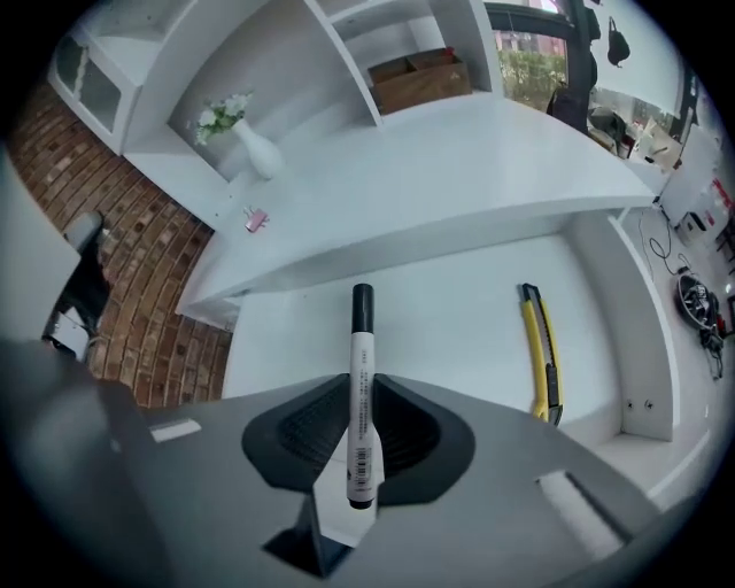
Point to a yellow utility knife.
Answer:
[542, 351]

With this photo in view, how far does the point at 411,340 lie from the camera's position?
0.683 ft

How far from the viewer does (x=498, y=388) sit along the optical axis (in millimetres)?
144

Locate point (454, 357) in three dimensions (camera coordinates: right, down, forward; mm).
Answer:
(101, 77, 179)

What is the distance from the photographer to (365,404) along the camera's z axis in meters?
0.098

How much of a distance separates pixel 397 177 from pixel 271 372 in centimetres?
35.8

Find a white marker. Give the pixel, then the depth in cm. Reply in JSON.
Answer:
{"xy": [361, 395], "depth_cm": 10.0}

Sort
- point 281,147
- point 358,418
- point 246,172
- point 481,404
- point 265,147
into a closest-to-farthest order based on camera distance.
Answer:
1. point 481,404
2. point 358,418
3. point 265,147
4. point 281,147
5. point 246,172

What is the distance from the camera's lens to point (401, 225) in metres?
0.128

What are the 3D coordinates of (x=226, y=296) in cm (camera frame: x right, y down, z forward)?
(-24.9, 1.1, 26.1)

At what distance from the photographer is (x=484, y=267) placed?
20.5cm

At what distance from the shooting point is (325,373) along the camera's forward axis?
0.237m

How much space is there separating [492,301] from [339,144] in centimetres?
43.4

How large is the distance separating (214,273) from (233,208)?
0.444 m

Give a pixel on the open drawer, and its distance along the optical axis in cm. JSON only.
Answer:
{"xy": [449, 317], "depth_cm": 20.0}

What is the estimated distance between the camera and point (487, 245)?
21.0cm

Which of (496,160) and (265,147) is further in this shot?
(265,147)

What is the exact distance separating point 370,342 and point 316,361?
178mm

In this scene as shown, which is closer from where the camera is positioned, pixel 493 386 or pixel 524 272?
pixel 493 386

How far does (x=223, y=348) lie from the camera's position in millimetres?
615
